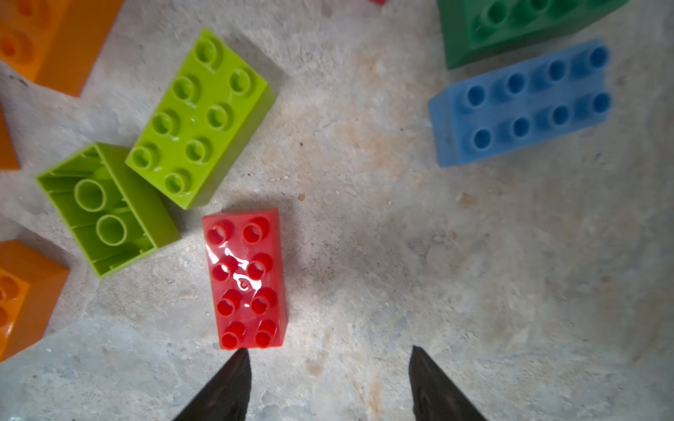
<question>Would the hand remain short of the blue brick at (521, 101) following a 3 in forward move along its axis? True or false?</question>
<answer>false</answer>
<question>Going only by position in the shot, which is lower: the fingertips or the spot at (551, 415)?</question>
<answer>the spot at (551, 415)</answer>
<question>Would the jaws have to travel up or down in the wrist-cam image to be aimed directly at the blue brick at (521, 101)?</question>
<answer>up</answer>
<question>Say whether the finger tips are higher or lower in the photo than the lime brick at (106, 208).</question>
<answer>lower</answer>
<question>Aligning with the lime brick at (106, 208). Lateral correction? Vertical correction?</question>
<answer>left by 4.0 in, up by 1.8 in</answer>
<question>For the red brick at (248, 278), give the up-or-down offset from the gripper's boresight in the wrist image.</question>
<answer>up by 0.6 in</answer>
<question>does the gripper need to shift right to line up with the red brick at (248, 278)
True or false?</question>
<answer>false</answer>
